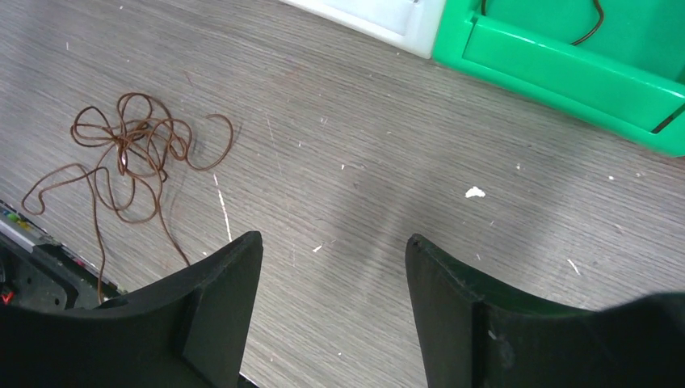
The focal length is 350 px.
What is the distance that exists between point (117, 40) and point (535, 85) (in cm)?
31.8

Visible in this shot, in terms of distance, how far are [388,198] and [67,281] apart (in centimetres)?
30.5

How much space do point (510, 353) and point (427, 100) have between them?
0.176 metres

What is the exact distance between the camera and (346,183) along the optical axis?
0.230 meters

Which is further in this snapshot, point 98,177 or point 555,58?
point 98,177

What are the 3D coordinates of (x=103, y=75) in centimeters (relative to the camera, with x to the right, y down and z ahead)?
(-20.2, -10.6, 29.8)

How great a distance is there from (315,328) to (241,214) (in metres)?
0.097

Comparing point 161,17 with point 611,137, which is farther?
point 161,17

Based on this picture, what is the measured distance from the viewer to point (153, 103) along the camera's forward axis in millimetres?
281

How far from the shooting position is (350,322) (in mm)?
231

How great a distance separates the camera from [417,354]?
217 millimetres

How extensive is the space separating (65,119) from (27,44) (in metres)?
0.088

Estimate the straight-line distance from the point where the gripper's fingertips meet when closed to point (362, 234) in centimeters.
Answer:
8.0

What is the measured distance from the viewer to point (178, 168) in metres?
0.274

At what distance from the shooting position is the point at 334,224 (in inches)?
9.17

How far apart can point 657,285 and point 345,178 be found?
0.177 m

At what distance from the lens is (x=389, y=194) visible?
0.221 meters

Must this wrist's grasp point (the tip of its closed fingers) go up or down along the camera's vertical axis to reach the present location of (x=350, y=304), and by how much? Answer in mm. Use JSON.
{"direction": "down", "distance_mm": 52}

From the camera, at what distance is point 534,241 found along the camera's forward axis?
0.195m

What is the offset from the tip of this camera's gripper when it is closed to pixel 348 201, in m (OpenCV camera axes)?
(0.010, -0.016, 0.080)

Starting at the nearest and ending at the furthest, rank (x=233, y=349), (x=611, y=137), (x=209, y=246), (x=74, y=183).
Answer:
(x=233, y=349) → (x=611, y=137) → (x=209, y=246) → (x=74, y=183)

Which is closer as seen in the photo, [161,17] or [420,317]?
[420,317]

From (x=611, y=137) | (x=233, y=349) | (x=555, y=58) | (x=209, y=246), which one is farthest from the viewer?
(x=209, y=246)

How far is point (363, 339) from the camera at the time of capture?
0.750 feet

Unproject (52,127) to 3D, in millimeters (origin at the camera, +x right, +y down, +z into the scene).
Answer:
(-266, -66, 321)

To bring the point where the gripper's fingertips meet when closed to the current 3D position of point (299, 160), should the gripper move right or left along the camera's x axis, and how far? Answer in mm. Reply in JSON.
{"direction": "left", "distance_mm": 24}

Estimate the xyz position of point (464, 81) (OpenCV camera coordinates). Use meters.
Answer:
(0.075, -0.069, 0.205)
